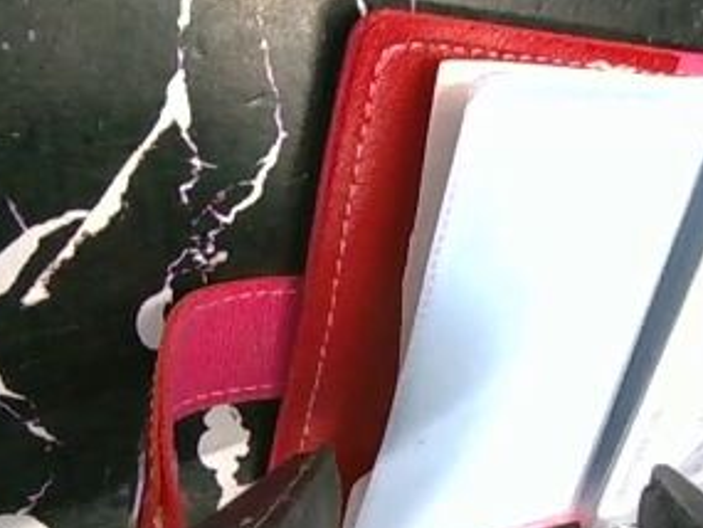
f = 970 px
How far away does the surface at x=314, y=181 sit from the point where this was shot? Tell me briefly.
Maybe 14.5 cm.

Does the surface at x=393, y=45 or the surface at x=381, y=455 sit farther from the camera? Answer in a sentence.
The surface at x=381, y=455 is deeper.

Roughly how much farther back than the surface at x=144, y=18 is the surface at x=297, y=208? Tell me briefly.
by 2.1 cm

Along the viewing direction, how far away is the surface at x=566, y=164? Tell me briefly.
Roughly 14.6 cm from the viewpoint.

